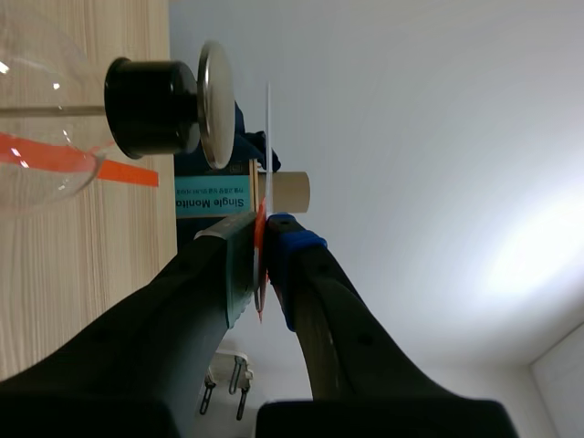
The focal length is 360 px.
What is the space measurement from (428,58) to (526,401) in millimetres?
2236

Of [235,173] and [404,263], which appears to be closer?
[235,173]

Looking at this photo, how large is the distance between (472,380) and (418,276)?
1181mm

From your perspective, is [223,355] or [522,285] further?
[223,355]

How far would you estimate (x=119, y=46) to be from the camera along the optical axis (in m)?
0.37

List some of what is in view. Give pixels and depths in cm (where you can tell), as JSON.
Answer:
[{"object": "plate", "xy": [216, 104], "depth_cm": 13.2}, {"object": "disc", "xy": [270, 138]}]

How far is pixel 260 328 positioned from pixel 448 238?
1.09 m

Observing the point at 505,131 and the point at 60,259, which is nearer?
the point at 60,259

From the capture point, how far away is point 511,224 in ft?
4.33

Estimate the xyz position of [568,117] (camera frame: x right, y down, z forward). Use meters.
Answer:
(0.787, -0.291, 1.024)

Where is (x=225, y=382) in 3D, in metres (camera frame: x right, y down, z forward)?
(-0.460, 1.060, 2.268)

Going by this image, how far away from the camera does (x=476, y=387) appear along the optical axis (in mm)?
2225

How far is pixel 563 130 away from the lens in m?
1.05

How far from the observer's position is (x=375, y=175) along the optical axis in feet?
3.87

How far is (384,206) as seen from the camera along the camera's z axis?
127.6cm

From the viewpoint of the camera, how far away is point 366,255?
4.841ft

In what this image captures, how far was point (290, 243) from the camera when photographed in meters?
0.10

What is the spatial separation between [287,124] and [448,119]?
470 mm
